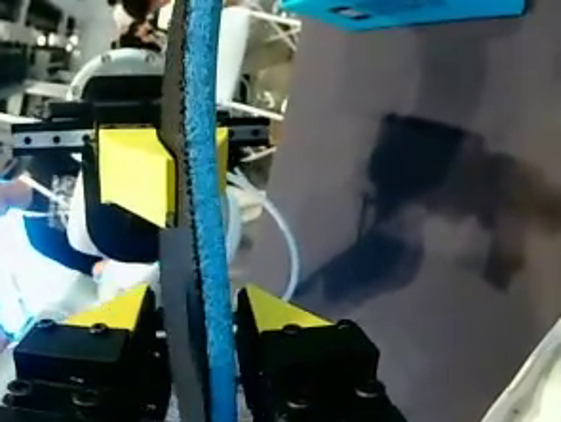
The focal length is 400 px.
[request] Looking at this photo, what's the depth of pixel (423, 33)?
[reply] about 48.1 centimetres
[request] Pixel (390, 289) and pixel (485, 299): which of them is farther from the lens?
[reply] pixel (390, 289)
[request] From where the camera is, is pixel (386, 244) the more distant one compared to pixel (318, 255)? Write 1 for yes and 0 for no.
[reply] 0
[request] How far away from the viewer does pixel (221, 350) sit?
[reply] about 8.6 centimetres
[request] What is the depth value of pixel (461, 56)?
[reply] about 42.2 centimetres
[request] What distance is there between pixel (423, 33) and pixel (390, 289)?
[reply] about 34.0 centimetres
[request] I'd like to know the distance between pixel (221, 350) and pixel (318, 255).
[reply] about 61.6 centimetres
